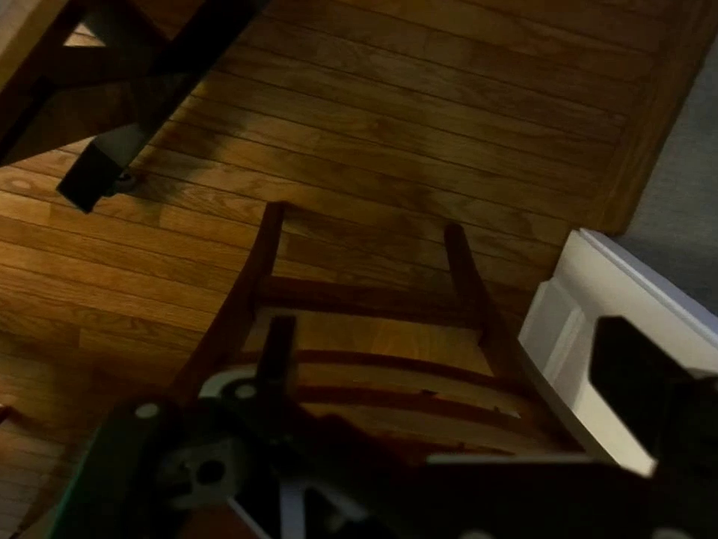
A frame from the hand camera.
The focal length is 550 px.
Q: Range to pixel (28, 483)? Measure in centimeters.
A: 146.5 centimeters.
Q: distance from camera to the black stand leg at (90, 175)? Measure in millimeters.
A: 1012 millimeters.
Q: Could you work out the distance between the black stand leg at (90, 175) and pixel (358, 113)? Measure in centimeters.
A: 53.2 centimeters.
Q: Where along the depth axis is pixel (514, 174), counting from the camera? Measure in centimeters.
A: 117.7 centimeters.
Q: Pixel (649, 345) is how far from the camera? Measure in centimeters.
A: 13.8 centimeters.
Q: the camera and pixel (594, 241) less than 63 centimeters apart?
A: No.
